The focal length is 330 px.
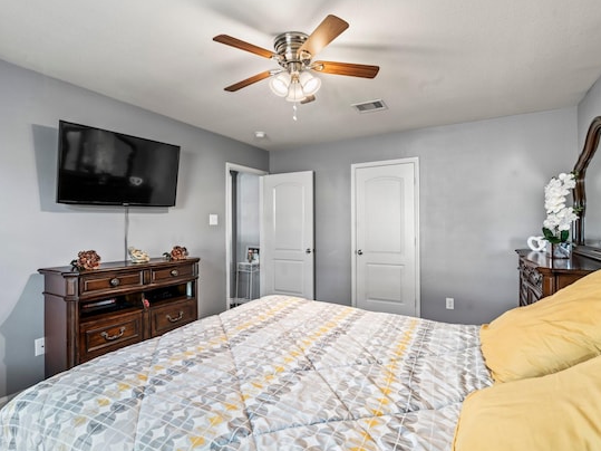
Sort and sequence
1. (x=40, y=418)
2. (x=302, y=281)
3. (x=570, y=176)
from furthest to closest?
(x=302, y=281)
(x=570, y=176)
(x=40, y=418)

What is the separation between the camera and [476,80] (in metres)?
2.56

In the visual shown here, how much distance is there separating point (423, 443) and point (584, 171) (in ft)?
9.40

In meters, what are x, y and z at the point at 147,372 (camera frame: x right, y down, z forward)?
(-0.58, 0.56, 1.24)

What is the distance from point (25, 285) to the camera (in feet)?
7.76

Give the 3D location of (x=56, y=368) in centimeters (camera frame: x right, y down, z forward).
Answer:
(-176, 103, 234)

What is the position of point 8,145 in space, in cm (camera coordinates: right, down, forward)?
(-205, -56, 230)

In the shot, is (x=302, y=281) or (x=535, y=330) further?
(x=302, y=281)

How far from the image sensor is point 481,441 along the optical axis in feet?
2.33

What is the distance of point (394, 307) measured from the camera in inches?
157

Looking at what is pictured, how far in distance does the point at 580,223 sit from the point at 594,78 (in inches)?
44.2

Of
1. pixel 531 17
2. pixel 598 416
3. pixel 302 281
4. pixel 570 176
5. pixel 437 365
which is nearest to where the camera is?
pixel 598 416

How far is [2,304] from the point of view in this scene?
226 centimetres

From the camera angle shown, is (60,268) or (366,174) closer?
(60,268)

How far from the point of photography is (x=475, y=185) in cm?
359

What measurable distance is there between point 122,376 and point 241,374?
44cm

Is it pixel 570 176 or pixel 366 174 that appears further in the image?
pixel 366 174

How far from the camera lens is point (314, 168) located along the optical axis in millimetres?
4550

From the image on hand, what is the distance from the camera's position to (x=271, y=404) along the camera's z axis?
1.03 m

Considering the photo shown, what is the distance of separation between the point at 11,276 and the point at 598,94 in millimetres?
4567

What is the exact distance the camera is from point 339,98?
2937mm

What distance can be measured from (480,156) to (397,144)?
0.92m

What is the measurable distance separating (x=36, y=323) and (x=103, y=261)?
0.63 metres
